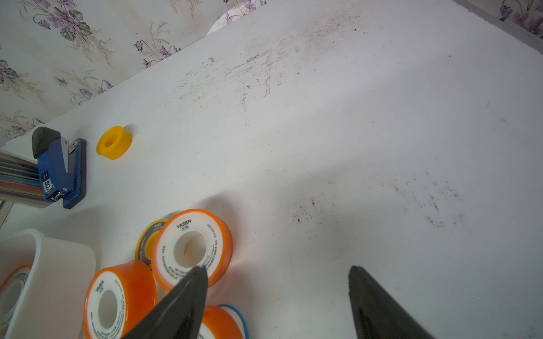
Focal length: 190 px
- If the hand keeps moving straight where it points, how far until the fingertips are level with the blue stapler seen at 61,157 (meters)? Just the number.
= 0.235
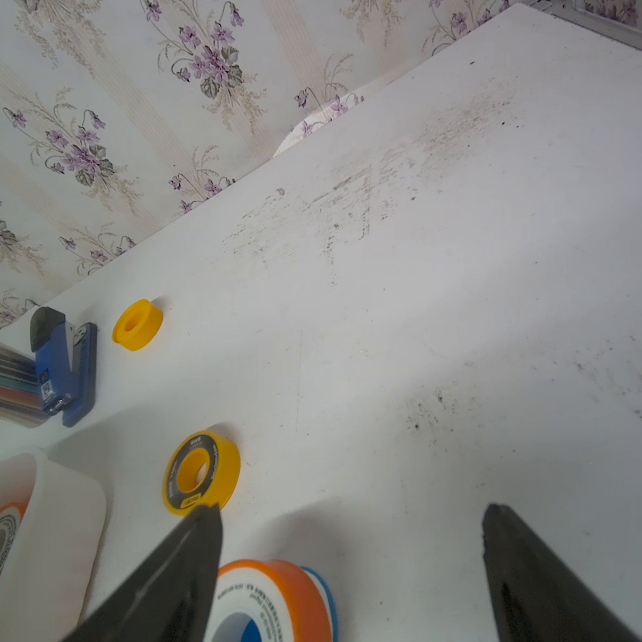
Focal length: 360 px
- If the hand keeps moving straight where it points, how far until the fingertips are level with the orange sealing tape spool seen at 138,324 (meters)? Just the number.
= 0.295
